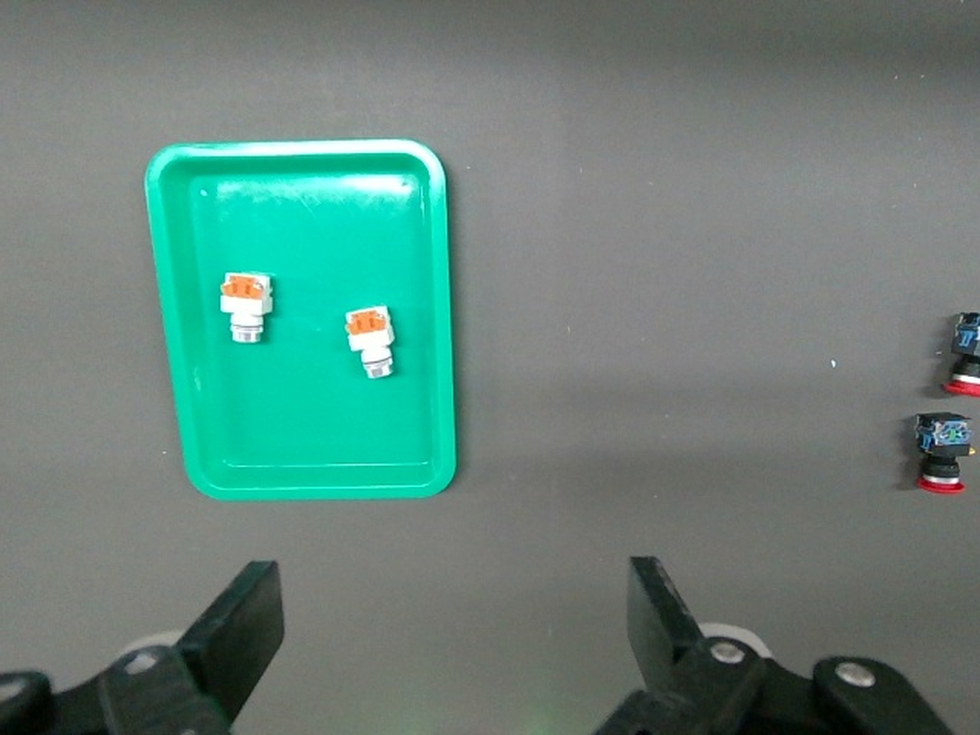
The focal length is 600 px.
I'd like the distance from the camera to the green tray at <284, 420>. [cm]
59.2
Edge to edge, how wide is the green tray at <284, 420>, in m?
0.265
